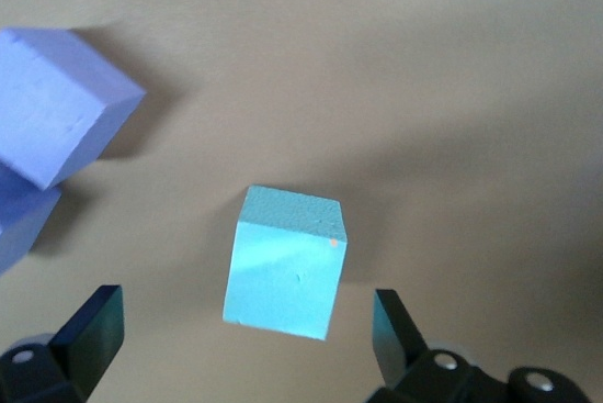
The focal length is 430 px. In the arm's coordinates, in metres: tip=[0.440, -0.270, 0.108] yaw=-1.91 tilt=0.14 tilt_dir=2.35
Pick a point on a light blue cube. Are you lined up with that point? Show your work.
Light blue cube: pixel (284, 264)
Going straight down, the gripper lands at: (262, 244)
Error right in the image ≈ 0.011 m
Error up in the image ≈ -0.011 m
Image right, in the arm's axes = (cos(yaw), sin(yaw)) = (cos(-1.91), sin(-1.91)) = (-0.333, -0.943)
Image up, in the arm's axes = (-sin(yaw), cos(yaw)) = (0.943, -0.333)
Move = error right · image right + error up · image up = 0.011 · (-0.333, -0.943) + (-0.011) · (0.943, -0.333) = (-0.014, -0.007) m
New position = tip + move = (0.440, -0.270) + (-0.014, -0.007) = (0.426, -0.277) m
Distance to move = √((-0.014)² + (-0.007)²) = 0.016 m
Lined up (within 0.02 m)? 0.016 < 0.02, so yes
